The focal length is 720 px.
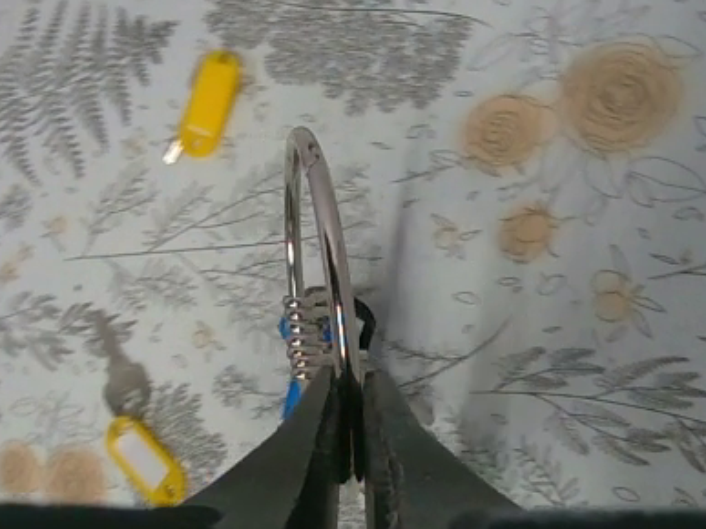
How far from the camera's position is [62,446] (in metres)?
0.34

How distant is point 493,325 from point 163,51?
0.20 m

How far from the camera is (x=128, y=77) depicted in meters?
0.35

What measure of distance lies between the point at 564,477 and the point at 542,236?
0.271 ft

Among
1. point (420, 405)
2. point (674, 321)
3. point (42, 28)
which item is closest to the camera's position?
point (674, 321)

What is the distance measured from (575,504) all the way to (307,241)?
5.55 inches

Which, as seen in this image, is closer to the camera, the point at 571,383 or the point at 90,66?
the point at 571,383

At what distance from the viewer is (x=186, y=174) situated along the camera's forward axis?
12.77 inches

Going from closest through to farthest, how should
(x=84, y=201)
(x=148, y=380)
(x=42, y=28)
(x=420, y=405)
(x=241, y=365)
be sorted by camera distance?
(x=420, y=405) < (x=241, y=365) < (x=148, y=380) < (x=84, y=201) < (x=42, y=28)

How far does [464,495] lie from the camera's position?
0.268 feet

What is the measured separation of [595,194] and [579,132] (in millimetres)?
23

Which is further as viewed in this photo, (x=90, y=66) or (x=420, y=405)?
(x=90, y=66)

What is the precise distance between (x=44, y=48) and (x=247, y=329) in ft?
0.65

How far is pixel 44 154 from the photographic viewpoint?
367mm

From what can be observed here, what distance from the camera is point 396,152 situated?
279mm

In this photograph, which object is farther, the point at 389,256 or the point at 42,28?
the point at 42,28

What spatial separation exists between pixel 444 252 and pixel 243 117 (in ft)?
0.37

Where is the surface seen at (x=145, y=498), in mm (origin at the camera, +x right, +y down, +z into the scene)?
(-92, 104, 312)

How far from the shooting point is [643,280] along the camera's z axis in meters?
0.23

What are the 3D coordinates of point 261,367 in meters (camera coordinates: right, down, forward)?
(-0.038, 0.043, 0.294)

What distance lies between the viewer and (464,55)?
27.2 centimetres

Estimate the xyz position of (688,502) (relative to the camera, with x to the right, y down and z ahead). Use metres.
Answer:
(0.105, 0.075, 0.219)

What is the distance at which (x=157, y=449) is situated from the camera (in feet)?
1.01
